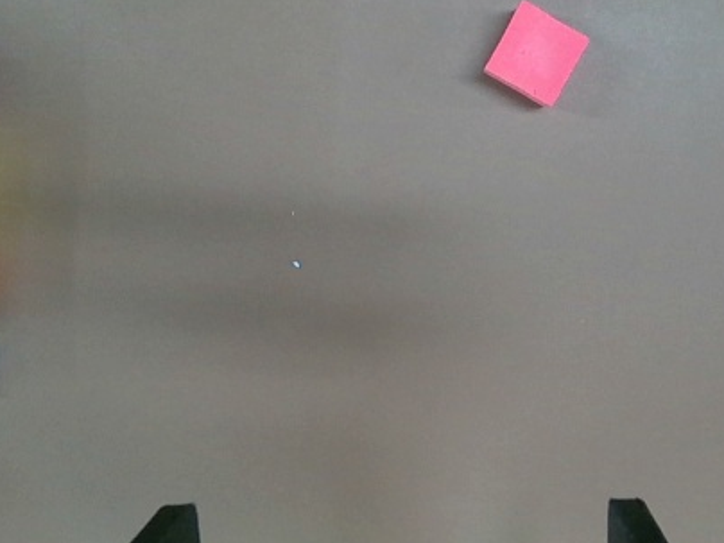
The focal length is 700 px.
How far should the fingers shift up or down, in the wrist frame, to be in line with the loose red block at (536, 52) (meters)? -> 0.176 m up in the tool frame.
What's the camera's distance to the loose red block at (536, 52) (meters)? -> It's 0.537 m away.
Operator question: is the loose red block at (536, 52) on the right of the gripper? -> Yes.
